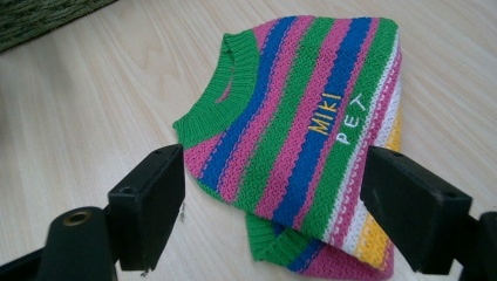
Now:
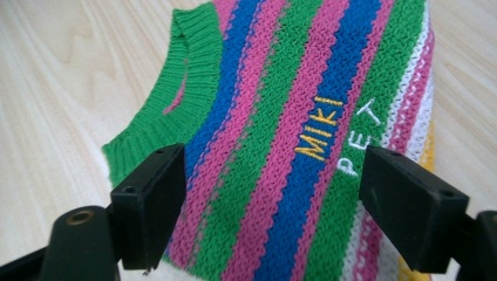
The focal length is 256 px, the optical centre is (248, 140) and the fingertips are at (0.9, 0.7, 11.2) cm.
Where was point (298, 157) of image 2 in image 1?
[309, 132]
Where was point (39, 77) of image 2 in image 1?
[124, 78]
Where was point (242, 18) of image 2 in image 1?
[273, 40]
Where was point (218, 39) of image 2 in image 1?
[256, 54]
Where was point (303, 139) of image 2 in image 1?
[313, 121]
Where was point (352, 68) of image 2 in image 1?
[347, 74]
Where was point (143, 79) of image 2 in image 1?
[199, 80]
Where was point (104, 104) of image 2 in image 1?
[171, 97]
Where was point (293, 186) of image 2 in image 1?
[306, 151]
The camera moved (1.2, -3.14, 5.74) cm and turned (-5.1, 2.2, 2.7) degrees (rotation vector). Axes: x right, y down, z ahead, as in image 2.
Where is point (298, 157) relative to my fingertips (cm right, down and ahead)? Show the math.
Match in image 1: (309, 132)
Lens distortion: small
Corrected for the turn = (309, 132) rotated by (5.1, -2.2, -2.7) degrees = (298, 107)
Shift in y = 107 - 157 = -50 px
Pixels from centre = 107 - 140 = -33 px
Depth = (focal length · move down - pixels from centre · move ahead) / shift = (256 · (-3.14) - (-33) · 5.74) / (-50) = (-803.84 - (-189.42)) / (-50) = -614.42 / (-50) = 12.3 cm
Right of the camera = (x - centre x) · depth / focal length = (298 - 248) · 12.3 / 256 = 2.4 cm
Down from the camera = (y - centre y) · depth / focal length = (157 - 140) · 12.3 / 256 = 0.8 cm
Offset = (right, down, depth) - fingertips = (2.4, 0.8, 12.3) - (0.9, 0.7, 11.2) = (1.5, 0.1, 1.1) cm
Would the fingertips close on that exact spot? maybe
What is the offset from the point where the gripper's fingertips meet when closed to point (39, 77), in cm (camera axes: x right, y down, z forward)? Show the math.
Match in image 1: (124, 78)
Lens distortion: small
Corrected for the turn = (124, 78) rotated by (5.1, -2.2, -2.7) degrees = (105, 58)
Shift in x = 105 - 39 = 66 px
Pixels from centre = 105 - 248 = -143 px
Depth = (focal length · move right - pixels from centre · move ahead) / shift = (256 · 1.2 - (-143) · 5.74) / 66 = (307.2 - (-820.82)) / 66 = 1128.02 / 66 = 17.1 cm
Right of the camera = (x - centre x) · depth / focal length = (39 - 248) · 17.1 / 256 = -14.0 cm
Down from the camera = (y - centre y) · depth / focal length = (77 - 140) · 17.1 / 256 = -4.2 cm
Offset = (right, down, depth) - fingertips = (-14.0, -4.2, 17.1) - (0.9, 0.7, 11.2) = (-14.9, -4.9, 5.9) cm
Would the fingertips close on that exact spot? no
